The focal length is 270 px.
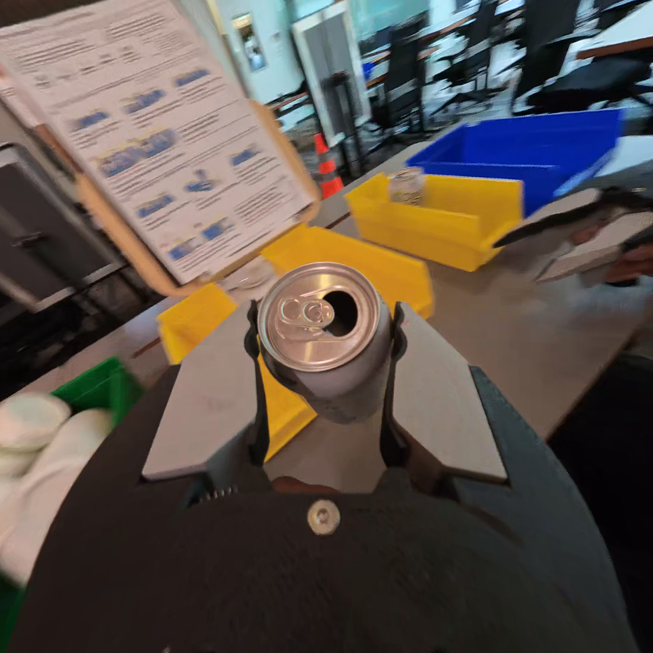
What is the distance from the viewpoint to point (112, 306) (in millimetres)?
2618

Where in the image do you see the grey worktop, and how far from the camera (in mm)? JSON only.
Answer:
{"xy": [512, 339], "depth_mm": 343}

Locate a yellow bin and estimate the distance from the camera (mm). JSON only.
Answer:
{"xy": [381, 272], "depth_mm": 404}

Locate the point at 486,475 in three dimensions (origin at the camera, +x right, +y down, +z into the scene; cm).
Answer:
(3.5, 3.3, 6.0)

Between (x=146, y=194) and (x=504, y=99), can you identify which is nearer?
(x=146, y=194)

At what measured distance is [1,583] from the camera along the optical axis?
294 millimetres

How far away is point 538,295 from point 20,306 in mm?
2401

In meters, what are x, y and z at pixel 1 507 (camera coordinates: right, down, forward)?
(-0.336, 0.187, 0.283)

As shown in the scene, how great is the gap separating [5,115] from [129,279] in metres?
3.518

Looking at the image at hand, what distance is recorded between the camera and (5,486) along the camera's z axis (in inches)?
11.77

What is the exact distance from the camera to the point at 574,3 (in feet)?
5.314

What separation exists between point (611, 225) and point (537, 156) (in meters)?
0.442

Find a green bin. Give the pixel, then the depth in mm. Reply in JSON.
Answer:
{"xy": [102, 388], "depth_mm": 412}

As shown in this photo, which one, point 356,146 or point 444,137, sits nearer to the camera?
point 444,137

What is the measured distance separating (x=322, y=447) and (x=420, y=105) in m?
3.846

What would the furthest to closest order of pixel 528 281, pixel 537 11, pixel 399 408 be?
pixel 537 11
pixel 528 281
pixel 399 408

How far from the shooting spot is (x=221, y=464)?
0.210 ft

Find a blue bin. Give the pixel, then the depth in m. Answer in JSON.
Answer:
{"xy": [523, 148], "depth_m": 0.578}

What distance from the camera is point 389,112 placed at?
262.8 centimetres

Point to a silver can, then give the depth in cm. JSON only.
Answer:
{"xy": [319, 339], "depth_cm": 11.9}

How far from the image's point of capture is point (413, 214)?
1.470ft

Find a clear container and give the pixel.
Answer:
(406,185)

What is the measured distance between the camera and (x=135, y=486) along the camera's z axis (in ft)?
0.190
